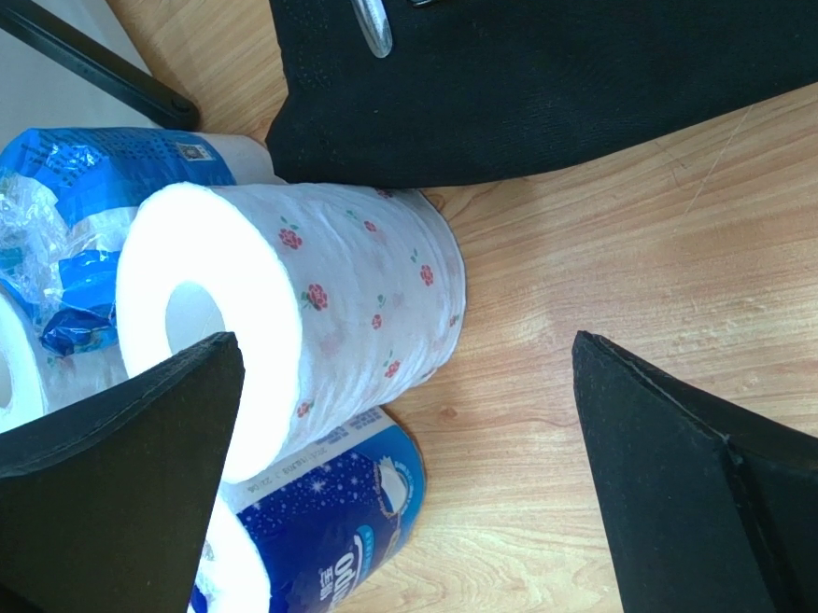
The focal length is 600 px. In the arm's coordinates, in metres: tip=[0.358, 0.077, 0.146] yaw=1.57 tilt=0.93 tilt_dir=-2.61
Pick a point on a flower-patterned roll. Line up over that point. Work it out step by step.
Flower-patterned roll: pixel (294, 304)
Spot straight below the gripper: (581, 283)
Offset right in the picture ≈ -0.056 m
Offset up in the picture ≈ 0.002 m
Picture right, in the arm's axes = (cos(yaw), sin(yaw)) = (cos(1.57), sin(1.57)) = (0.001, 1.000)
Picture up, in the arm's axes = (-sin(yaw), cos(yaw)) = (-1.000, 0.001)
Move = offset right × picture right + offset up × picture up = -0.056 × (0.001, 1.000) + 0.002 × (-1.000, 0.001) = (-0.002, -0.056) m
Goal = tip + move = (0.358, 0.077) + (-0.002, -0.056) = (0.356, 0.021) m
Distance to move = √((-0.002)² + (-0.056)²) = 0.056 m
Lined up to begin with (within 0.02 m)? 0.056 ≥ 0.02, so no
